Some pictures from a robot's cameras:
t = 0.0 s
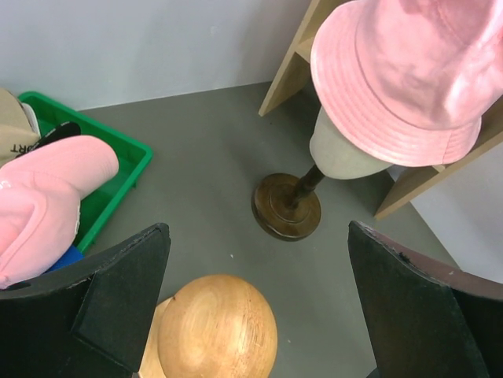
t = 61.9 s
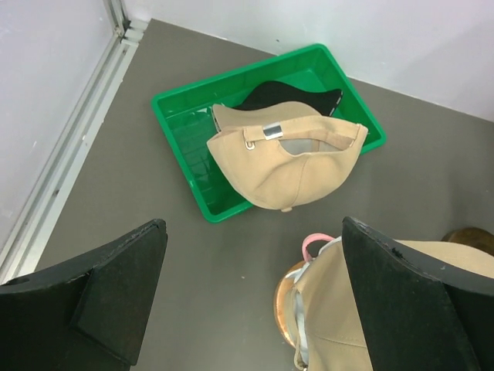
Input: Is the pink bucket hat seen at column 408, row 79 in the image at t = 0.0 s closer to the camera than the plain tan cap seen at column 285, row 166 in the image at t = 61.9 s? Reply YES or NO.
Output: YES
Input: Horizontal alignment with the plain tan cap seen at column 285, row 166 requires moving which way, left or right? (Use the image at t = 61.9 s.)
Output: right
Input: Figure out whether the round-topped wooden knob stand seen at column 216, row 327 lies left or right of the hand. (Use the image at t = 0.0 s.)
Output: left
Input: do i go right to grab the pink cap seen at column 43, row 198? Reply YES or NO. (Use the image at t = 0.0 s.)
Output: NO
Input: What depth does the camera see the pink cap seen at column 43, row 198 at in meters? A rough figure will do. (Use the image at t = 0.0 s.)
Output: 0.36
